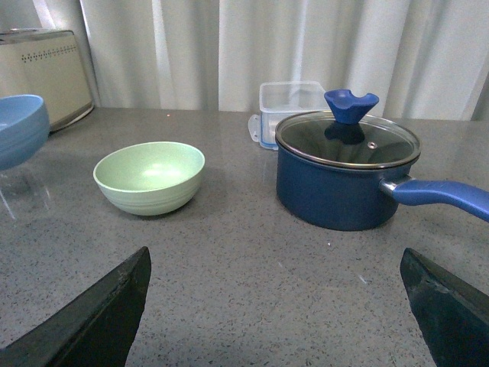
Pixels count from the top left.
1. how much do we shift the wrist sideways to center the fingers on the blue bowl near <24, 118>
left by 256 mm
2. Sideways, where's the green bowl near <148, 179> compared to the fingertips?
left by 145 mm
3. Say the depth of the green bowl near <148, 179>.
about 428 mm
4. Report the distance the blue bowl near <24, 118> lies ahead of the fingertips along the gripper's heading.
about 254 mm
